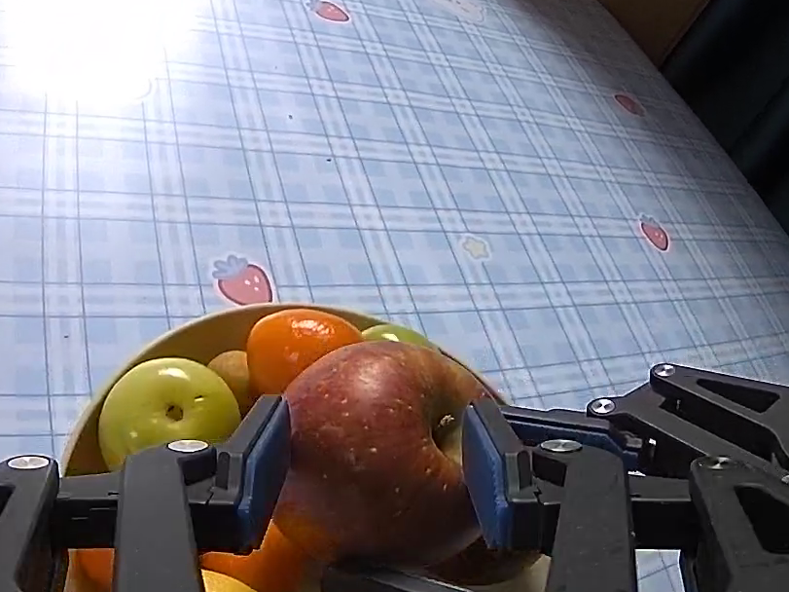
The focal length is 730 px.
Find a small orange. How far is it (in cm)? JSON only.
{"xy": [289, 340], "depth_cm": 23.8}
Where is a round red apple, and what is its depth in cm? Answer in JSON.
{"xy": [376, 481], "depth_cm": 14.8}
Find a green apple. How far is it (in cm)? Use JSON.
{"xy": [170, 397], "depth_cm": 21.7}
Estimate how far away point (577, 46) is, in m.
0.626
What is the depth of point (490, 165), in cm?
44.9
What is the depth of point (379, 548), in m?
0.150
